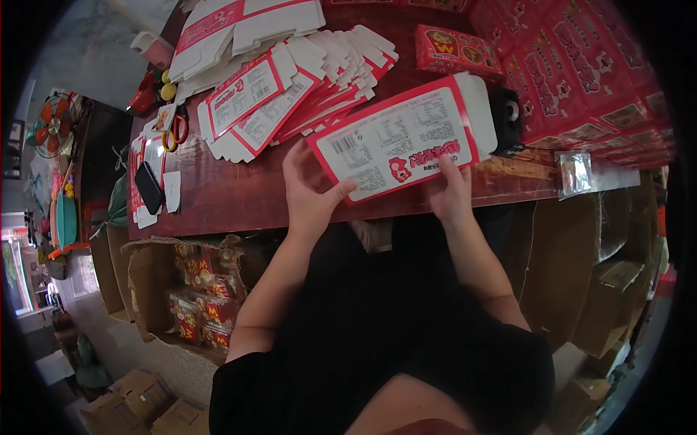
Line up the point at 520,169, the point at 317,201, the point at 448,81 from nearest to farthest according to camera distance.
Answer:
the point at 448,81 < the point at 317,201 < the point at 520,169

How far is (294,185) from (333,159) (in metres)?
0.066

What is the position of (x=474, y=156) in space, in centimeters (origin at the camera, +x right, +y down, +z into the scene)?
(17.1, -7.3, 24.8)

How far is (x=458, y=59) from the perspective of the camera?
350mm

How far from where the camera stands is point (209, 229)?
0.456m

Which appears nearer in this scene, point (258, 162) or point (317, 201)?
point (317, 201)

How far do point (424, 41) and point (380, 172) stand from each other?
1.145 feet

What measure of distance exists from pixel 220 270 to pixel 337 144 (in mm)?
626

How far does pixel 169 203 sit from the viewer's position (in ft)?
1.482

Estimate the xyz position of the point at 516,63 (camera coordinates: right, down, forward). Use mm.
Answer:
(379, -327, 291)

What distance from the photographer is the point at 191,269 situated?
0.684 m

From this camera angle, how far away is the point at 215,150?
0.445m

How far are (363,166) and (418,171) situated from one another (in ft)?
0.246

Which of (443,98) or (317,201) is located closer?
(443,98)

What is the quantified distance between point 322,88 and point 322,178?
20.8cm

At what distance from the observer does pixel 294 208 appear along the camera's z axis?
30.7cm

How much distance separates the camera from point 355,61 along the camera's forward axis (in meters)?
0.399

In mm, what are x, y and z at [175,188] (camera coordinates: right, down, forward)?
(-434, -63, 455)

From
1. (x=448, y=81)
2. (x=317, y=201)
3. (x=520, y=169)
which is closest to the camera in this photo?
(x=448, y=81)

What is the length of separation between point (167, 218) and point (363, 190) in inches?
20.35

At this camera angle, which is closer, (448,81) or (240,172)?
(448,81)

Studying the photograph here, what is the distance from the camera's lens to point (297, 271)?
1.079 ft

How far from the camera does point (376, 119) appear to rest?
246 millimetres
